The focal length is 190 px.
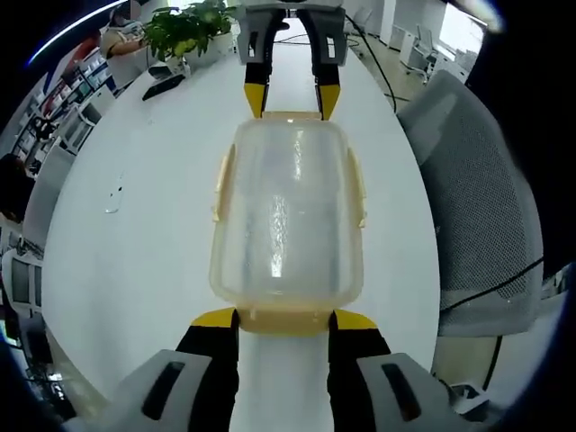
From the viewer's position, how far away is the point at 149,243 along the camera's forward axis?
0.239 metres

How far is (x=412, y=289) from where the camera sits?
0.199 meters

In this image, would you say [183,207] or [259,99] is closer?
[259,99]

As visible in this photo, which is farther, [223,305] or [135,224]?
[135,224]

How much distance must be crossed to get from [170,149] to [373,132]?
387 mm

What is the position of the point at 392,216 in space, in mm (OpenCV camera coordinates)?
(150, -9, 236)

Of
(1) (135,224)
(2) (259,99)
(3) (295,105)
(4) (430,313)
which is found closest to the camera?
(2) (259,99)

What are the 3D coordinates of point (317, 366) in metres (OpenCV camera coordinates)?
(0.037, 0.169, 0.174)

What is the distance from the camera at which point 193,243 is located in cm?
23.6

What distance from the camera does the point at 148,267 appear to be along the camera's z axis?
0.740ft

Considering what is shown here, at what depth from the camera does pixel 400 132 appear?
0.970 ft

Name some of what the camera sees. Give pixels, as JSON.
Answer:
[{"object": "potted plant", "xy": [184, 22]}, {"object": "clear plastic food container", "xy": [286, 216]}, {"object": "grey mesh chair", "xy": [477, 198]}, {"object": "white table", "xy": [117, 252]}]

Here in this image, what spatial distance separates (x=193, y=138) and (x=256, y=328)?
0.346m

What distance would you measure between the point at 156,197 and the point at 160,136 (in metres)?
0.173

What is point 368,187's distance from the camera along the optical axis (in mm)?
253

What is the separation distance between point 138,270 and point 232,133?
28.1 cm

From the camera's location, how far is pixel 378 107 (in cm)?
32.5

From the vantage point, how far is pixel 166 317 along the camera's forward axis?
20.0cm
